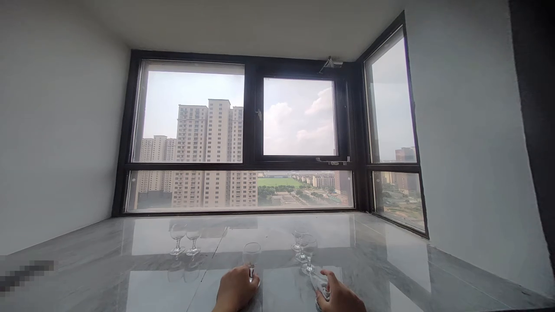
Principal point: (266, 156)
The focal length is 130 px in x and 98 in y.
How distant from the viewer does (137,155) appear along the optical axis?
3.466ft

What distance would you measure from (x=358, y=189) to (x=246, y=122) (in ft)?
3.622

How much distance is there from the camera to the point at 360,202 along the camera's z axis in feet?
3.391

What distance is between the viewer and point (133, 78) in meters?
0.956

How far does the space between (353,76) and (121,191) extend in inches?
83.20

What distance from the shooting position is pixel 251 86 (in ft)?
3.308

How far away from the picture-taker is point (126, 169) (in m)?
1.010

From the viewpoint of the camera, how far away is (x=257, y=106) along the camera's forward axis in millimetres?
1054

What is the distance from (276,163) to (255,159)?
0.169m

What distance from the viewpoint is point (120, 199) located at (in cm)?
99.4

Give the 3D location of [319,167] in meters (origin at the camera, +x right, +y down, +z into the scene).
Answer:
(0.419, 0.115, 1.060)

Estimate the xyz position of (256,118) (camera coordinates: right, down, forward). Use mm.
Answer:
(-75, -384, 1025)

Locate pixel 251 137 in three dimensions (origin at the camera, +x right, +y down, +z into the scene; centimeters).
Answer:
(-10.9, -18.5, 100.8)

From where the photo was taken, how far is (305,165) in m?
1.069

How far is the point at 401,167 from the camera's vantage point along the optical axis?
101.5cm

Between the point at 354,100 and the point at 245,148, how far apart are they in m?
0.998
